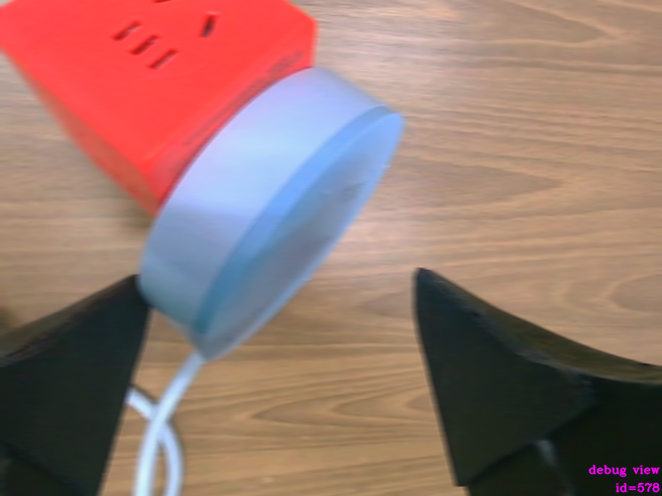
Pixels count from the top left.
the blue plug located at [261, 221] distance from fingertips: 4.7 centimeters
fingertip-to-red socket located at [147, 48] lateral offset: 3.0 centimeters left
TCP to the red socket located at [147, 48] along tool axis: 1.9 centimeters
